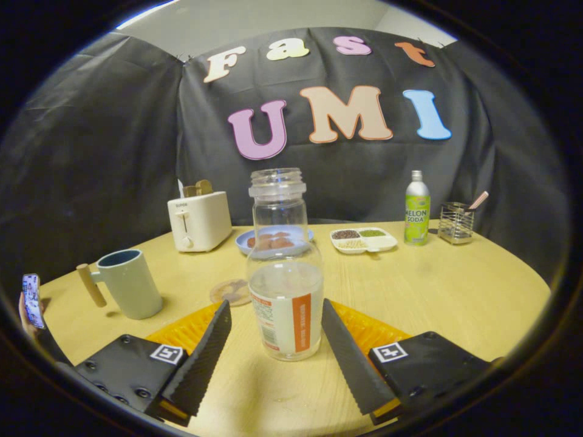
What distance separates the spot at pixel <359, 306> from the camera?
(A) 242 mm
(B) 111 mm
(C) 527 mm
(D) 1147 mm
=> A
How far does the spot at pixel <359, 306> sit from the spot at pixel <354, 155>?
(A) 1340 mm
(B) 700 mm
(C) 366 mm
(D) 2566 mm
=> B
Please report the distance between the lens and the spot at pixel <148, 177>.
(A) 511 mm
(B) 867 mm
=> B
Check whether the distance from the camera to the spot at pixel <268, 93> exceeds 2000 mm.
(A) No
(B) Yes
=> A
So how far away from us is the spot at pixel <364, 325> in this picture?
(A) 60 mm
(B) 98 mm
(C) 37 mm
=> B
